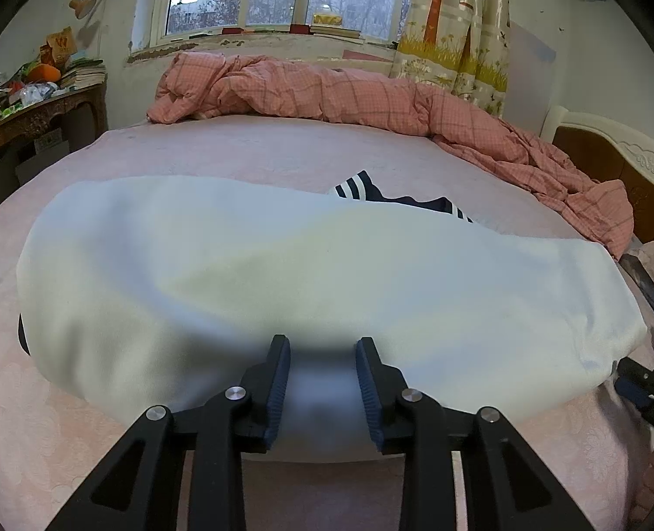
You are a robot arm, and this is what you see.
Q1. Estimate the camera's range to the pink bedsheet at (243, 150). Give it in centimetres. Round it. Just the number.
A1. 42

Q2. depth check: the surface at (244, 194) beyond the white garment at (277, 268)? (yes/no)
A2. Yes

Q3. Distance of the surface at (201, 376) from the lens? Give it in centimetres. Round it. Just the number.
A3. 9

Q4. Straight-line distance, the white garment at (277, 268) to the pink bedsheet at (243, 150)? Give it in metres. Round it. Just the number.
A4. 0.36

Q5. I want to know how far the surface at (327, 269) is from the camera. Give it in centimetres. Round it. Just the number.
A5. 15

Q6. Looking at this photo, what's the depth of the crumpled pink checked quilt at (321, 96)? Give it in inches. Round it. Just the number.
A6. 27

